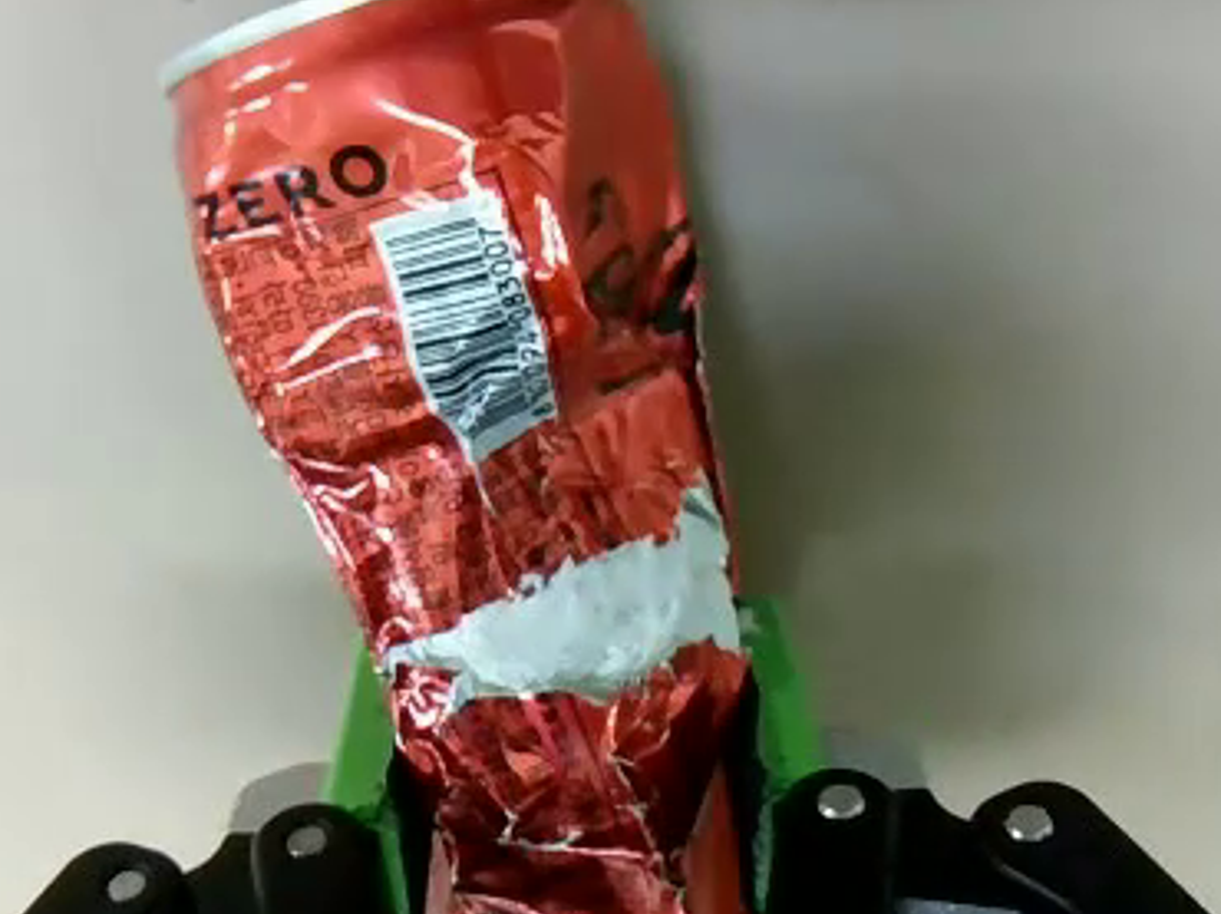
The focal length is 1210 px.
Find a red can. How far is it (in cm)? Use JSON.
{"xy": [430, 160], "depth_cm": 10.4}
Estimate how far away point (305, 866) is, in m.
0.10
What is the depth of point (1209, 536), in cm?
14.9
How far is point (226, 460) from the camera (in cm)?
17.1
